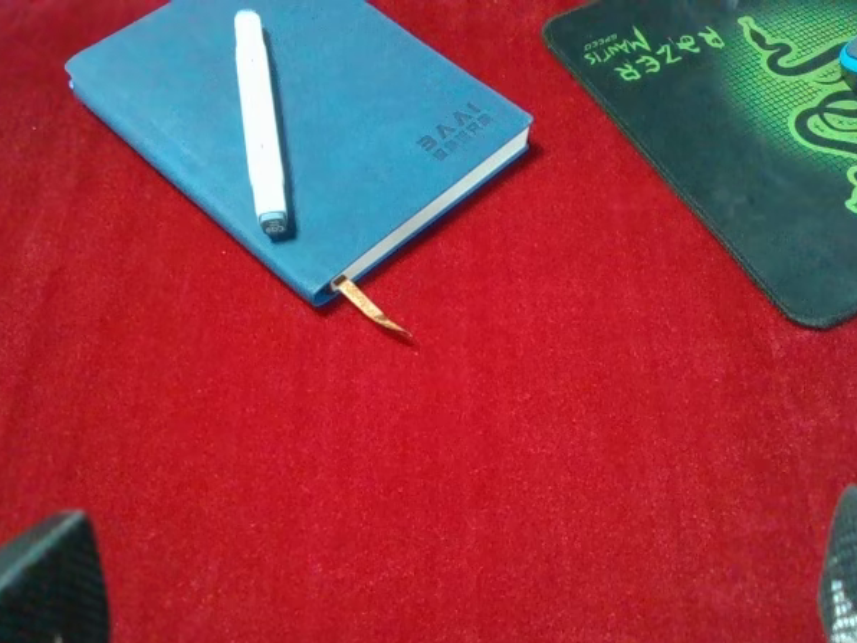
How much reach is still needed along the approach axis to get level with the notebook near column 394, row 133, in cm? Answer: About 35 centimetres.
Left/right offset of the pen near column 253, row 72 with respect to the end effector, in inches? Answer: For the pen near column 253, row 72: 4 inches left.
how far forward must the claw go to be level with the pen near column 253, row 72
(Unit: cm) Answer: 38 centimetres from the fingertips.
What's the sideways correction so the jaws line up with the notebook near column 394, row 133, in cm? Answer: Maybe 2 centimetres left.
